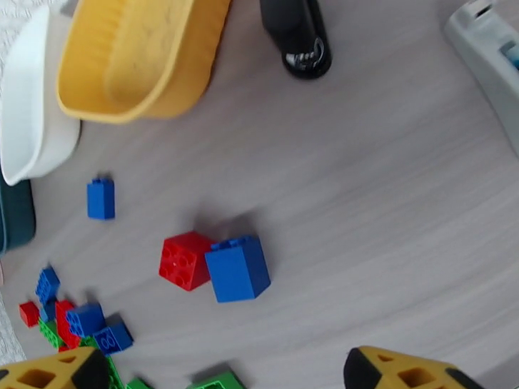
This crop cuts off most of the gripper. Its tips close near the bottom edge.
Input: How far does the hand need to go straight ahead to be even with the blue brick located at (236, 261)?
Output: 110 mm
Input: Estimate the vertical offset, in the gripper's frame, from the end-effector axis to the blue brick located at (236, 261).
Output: 33 mm down
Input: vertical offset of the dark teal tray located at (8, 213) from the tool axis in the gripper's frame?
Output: 66 mm down
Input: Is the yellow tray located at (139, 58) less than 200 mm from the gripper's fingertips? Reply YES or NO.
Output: NO
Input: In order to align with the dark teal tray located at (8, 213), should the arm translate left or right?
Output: left
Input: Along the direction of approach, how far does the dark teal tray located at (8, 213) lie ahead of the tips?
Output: 257 mm
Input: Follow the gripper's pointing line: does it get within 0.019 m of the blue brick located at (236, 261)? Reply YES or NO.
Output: NO
